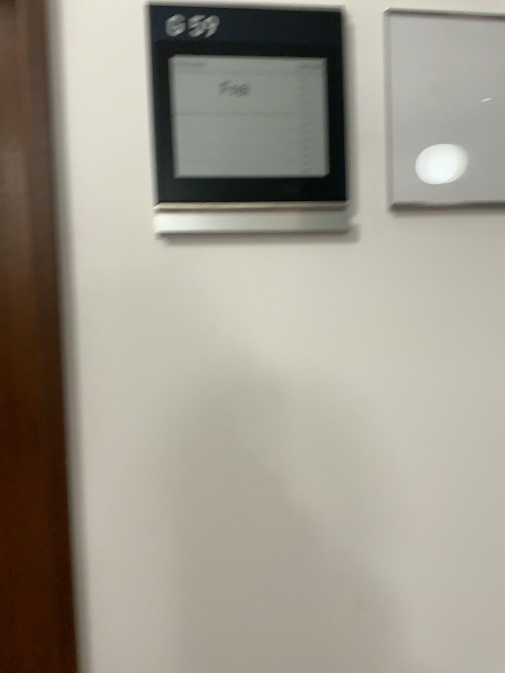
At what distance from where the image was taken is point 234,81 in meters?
0.59

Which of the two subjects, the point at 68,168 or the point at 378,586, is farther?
the point at 378,586

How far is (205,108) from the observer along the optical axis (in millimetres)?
593

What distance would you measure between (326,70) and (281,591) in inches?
22.8

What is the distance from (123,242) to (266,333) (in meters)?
0.18

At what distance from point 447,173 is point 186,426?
16.0 inches

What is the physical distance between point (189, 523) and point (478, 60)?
61 cm

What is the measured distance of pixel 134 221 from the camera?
0.60 meters

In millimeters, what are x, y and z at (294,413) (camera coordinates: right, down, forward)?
(49, 94, 632)

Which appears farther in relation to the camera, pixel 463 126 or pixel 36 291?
pixel 463 126

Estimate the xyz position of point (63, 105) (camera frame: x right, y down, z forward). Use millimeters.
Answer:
(-193, -229, 575)

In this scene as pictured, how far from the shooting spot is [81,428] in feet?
1.97

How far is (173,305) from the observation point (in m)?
0.61

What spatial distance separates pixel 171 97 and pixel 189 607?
0.55 m

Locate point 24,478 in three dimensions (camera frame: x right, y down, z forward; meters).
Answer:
(-0.35, 0.23, 0.85)

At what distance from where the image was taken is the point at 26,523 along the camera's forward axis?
86cm

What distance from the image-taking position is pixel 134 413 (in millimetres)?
606

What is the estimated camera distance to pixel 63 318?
58 centimetres

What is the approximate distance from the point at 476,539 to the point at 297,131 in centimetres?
52

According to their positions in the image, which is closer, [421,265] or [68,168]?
[68,168]

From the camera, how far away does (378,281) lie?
637mm
